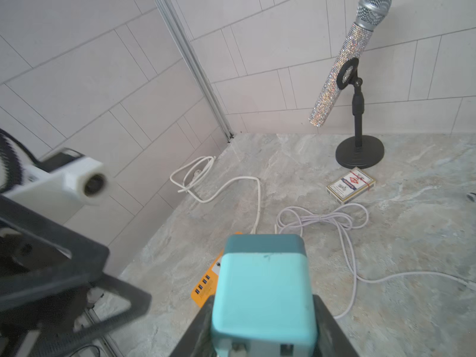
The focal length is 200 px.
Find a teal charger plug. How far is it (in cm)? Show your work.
Position in the image: (264, 321)
Edge pixels: (215, 295), (312, 295)
Span in the image = 312 - 215 = 97 px
Actual span ≈ 4.1 cm
Depth = focal length * actual span / span in the image = 200 * 4.1 / 97 = 8.5 cm
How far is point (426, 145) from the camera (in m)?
0.47
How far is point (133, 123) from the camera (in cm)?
60.4
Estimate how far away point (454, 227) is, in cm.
34.7
